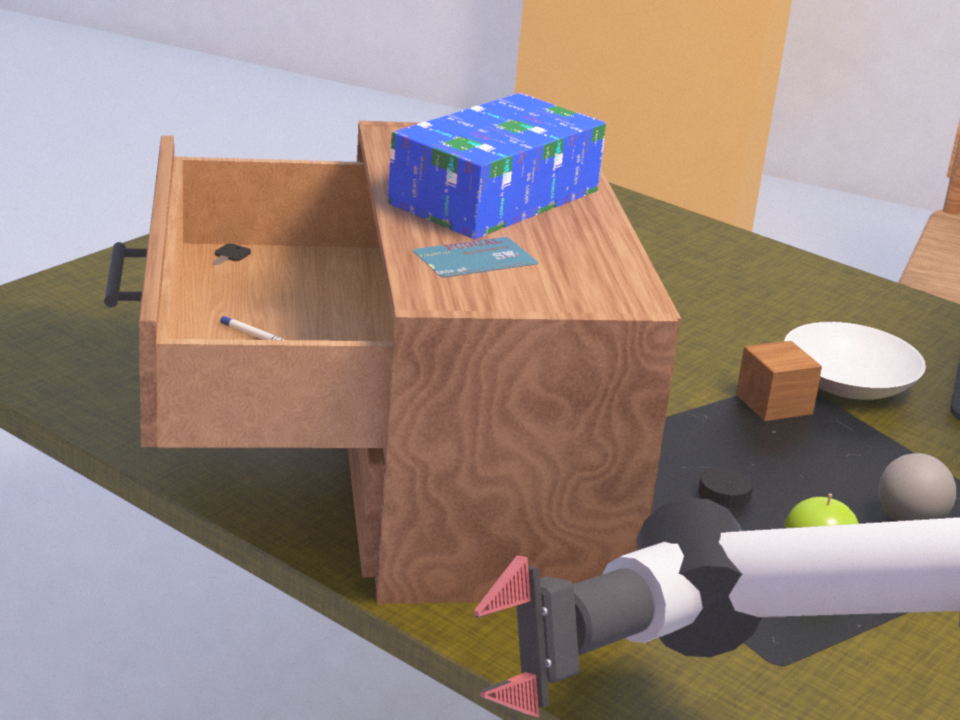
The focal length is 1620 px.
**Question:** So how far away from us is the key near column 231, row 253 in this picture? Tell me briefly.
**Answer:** About 1.51 m from the camera.

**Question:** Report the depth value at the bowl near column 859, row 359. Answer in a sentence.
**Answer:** That's 1.72 m.

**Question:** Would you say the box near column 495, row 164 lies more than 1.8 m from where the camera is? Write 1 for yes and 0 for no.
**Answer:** 0

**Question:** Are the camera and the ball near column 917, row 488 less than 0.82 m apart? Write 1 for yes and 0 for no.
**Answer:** 0

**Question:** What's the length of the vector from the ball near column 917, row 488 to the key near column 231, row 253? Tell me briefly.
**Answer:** About 0.66 m, straight-line.

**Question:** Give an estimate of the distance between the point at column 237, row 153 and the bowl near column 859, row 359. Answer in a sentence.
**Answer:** I get 2.44 m.

